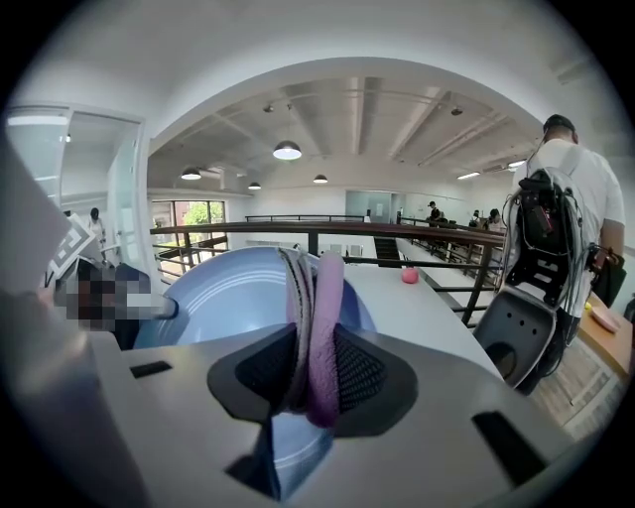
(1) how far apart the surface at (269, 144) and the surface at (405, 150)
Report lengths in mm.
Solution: approximately 4557 millimetres
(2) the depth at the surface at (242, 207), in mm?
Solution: approximately 6295 millimetres
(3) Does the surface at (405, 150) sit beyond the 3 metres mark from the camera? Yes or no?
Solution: yes
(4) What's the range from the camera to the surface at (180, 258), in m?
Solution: approximately 4.131 metres
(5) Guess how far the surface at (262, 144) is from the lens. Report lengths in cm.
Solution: approximately 405.6 centimetres
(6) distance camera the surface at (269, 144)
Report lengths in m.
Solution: approximately 4.169 metres
